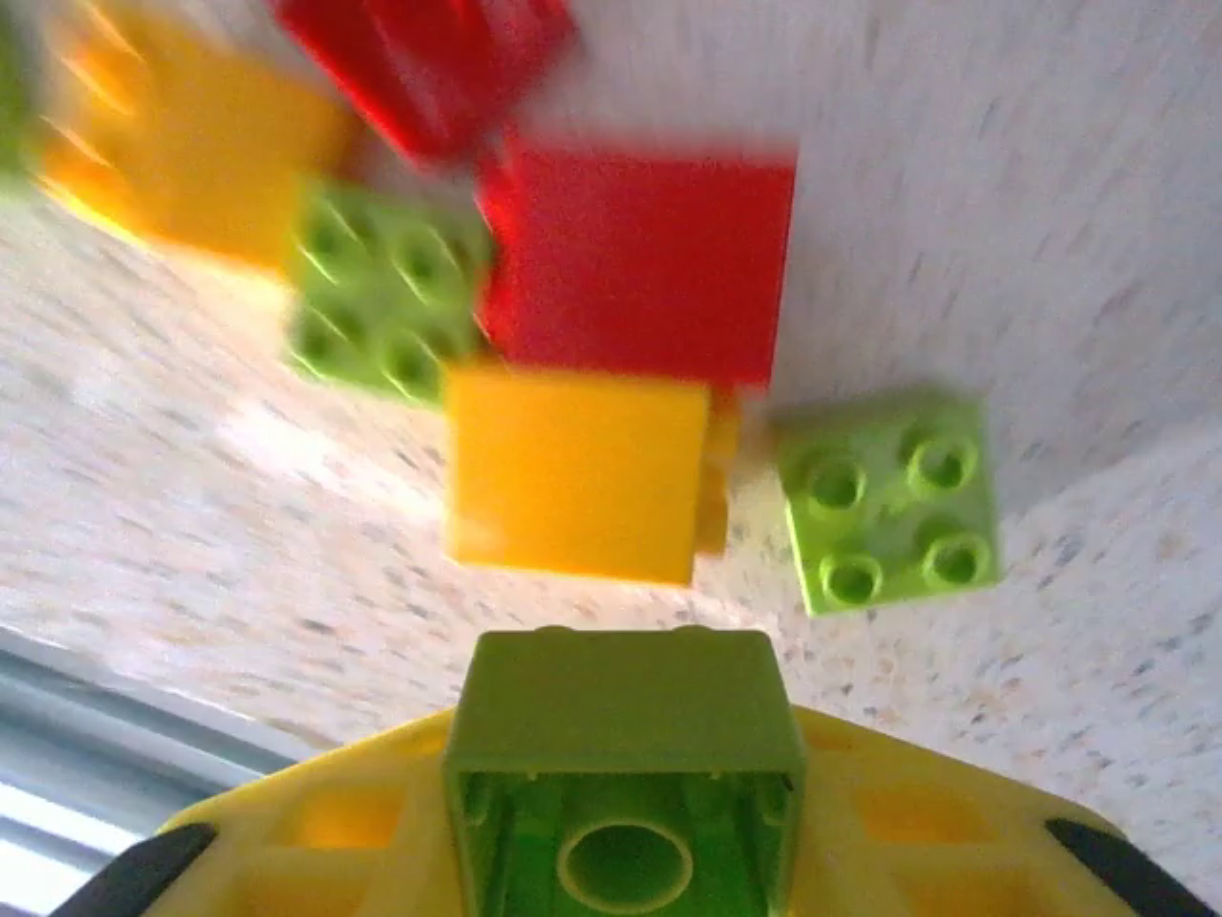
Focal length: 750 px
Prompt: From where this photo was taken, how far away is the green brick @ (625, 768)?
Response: From the lens, the green brick @ (625, 768) is about 6.7 centimeters away.

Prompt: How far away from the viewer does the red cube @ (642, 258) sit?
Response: From the lens, the red cube @ (642, 258) is about 10.1 centimeters away.

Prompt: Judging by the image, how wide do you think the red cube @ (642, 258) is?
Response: The red cube @ (642, 258) measures 3.9 centimeters across.

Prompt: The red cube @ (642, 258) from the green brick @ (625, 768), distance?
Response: As the crow flies, the red cube @ (642, 258) to the green brick @ (625, 768) is 6.5 centimeters.

